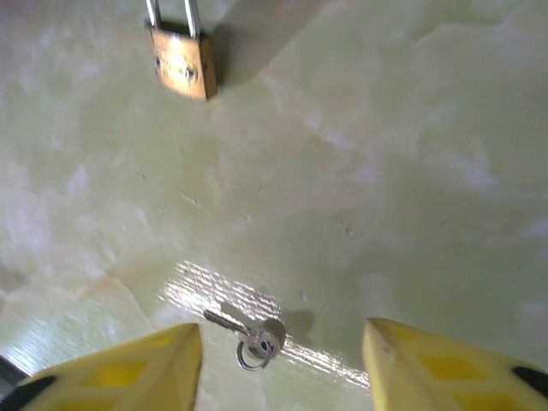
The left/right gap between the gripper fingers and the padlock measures 1.6 inches to the left.
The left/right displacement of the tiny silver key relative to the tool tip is 0.5 inches to the left.
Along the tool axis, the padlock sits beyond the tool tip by 3.0 inches.
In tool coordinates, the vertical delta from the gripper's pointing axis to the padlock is 2.7 inches up.
